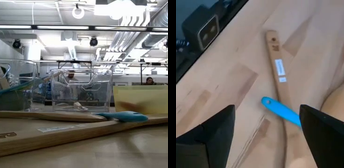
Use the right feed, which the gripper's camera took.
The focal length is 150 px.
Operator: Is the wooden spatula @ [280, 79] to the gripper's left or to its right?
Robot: right
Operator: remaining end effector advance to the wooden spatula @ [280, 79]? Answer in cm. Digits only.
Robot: 14.1
